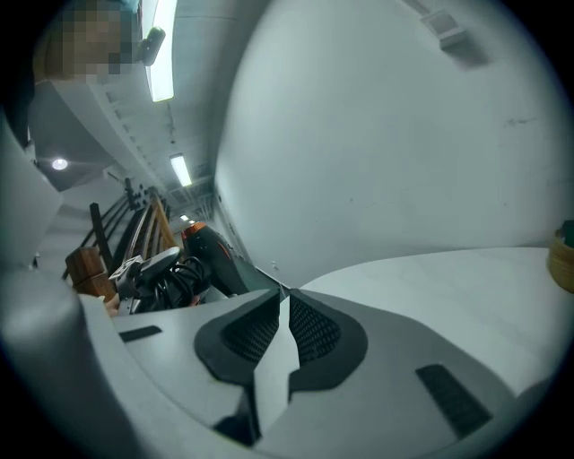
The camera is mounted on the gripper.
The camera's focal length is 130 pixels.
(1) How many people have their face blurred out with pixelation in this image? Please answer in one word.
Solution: One
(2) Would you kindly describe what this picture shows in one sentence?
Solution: A wide-angle view from a gripper shows a white surface beside a plain pale wall, with a cluster of items including a dark and orange object and black cables on the left, under bright ceiling lights.
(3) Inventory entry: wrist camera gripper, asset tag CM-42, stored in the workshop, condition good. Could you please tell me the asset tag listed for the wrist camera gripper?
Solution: CM-42
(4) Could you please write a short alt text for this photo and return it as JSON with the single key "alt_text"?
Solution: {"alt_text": "Fisheye view past a gripper toward a white surface, with assorted objects to the left and ceiling lights overhead"}
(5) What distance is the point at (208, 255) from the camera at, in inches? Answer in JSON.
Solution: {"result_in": 8.8}
